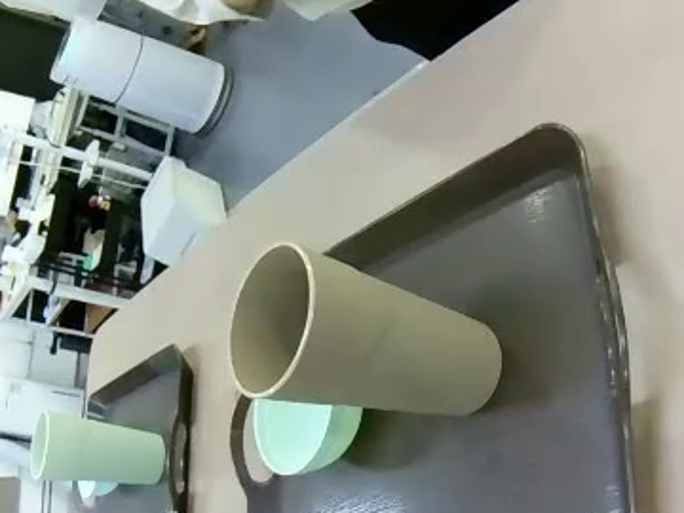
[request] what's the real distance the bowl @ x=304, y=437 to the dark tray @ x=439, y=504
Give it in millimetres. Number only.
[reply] 123
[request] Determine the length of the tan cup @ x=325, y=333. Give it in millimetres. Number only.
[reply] 165
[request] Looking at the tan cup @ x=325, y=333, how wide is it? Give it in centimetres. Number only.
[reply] 6.9
